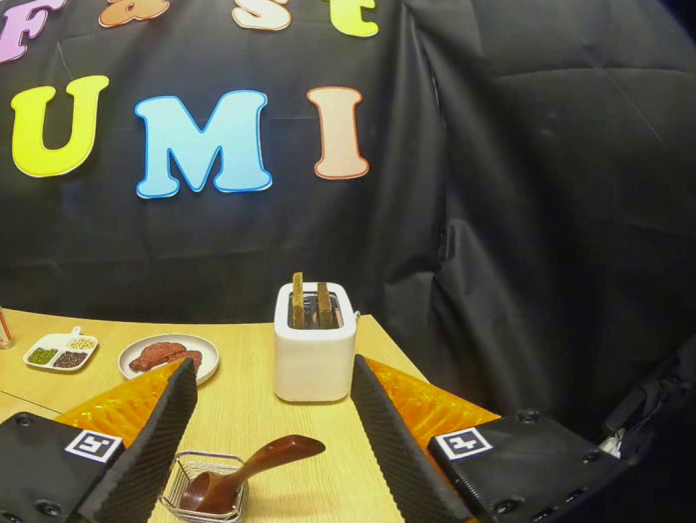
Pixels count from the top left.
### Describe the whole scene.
A gripper with black and orange fingers reaches over a light wooden table set with kitchen items, including a white toaster holding two slices of bread, a plate of food, a divided dish and a wire basket. Behind the table hangs a black cloth decorated with large colourful letters.

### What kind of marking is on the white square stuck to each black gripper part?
Each white square has a blocky black-and-white marker pattern printed on it.

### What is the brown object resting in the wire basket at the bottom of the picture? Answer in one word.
Ladle

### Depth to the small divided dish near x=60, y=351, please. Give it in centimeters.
approx. 46.8 cm

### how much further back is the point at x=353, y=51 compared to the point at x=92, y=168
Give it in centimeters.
approx. 26.3 cm

